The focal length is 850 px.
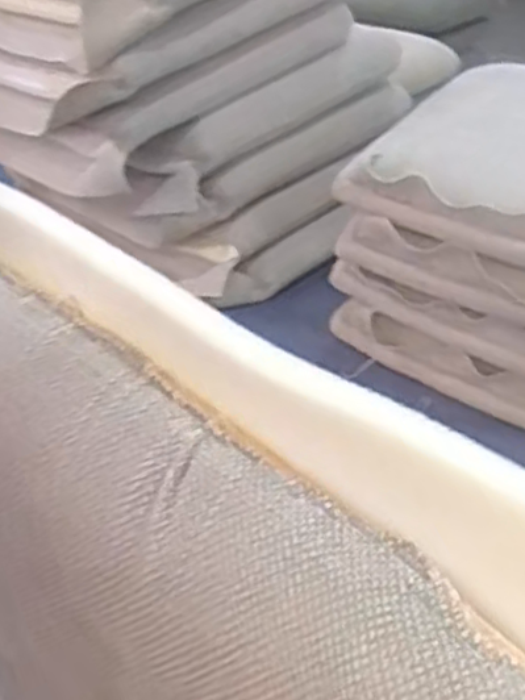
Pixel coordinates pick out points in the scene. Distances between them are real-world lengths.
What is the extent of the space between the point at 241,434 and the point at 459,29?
80.56 inches

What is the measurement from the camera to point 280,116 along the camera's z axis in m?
1.03

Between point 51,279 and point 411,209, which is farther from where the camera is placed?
point 411,209

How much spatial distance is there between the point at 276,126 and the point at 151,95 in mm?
203

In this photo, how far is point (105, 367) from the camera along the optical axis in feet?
0.80

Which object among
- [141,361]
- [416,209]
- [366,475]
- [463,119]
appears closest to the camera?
[366,475]

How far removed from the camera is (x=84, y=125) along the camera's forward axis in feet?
2.92

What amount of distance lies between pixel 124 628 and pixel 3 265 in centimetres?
12.3

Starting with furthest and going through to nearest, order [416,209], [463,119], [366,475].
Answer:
[463,119] > [416,209] > [366,475]

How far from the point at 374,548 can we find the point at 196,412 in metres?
0.06

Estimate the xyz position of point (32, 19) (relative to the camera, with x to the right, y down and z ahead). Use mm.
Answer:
(-256, -368, 921)

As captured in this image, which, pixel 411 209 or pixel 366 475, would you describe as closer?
pixel 366 475

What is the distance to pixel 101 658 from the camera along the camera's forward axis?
259mm

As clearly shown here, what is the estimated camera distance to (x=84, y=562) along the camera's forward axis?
244 mm

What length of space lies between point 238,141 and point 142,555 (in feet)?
2.71

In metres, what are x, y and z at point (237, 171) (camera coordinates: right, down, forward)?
(-0.030, -0.211, 0.991)

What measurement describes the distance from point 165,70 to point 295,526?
74.9cm

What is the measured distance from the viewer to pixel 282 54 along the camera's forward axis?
100.0cm

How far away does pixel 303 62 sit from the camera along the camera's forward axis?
3.389 feet

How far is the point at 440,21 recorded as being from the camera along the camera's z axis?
2.01 metres

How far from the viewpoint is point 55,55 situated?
0.90m

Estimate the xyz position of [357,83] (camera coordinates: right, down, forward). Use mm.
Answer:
(125, -352, 1102)

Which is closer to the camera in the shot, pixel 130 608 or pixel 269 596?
pixel 269 596
